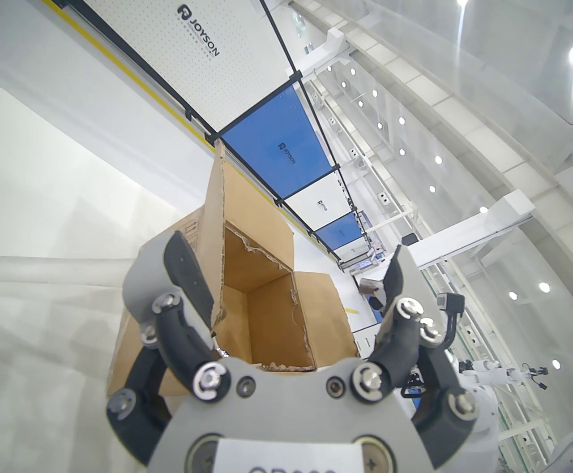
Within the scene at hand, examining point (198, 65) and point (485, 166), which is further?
point (485, 166)

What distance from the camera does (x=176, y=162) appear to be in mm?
1638

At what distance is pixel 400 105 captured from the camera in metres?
7.498

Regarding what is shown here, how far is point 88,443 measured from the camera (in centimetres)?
20.9

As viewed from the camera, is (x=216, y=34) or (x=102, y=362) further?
(x=216, y=34)

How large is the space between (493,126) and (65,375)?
8.877m

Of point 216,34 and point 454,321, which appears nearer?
point 454,321

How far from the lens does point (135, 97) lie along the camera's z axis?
59.36 inches

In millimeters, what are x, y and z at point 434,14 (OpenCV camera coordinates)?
(3938, -6150, 5240)

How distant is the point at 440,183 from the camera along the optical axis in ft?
24.441

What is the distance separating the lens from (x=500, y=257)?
6873 millimetres

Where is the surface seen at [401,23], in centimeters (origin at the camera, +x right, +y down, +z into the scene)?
(348.2, -680.6, 626.2)

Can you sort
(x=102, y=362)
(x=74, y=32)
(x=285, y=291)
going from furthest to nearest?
(x=74, y=32) > (x=285, y=291) > (x=102, y=362)

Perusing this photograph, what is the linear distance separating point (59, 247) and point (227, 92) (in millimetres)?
2212

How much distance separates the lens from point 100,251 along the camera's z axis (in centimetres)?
31.9

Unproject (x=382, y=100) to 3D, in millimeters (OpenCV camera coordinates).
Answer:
(3453, -5260, 8035)

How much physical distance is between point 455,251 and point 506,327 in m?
3.374

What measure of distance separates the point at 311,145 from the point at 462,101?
686.5cm

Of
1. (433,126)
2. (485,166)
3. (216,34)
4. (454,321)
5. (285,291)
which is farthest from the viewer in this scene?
(433,126)

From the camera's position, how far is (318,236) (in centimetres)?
460.9

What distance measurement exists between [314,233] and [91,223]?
4.226 meters

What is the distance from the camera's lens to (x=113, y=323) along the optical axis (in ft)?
0.956

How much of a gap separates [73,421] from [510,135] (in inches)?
347.95
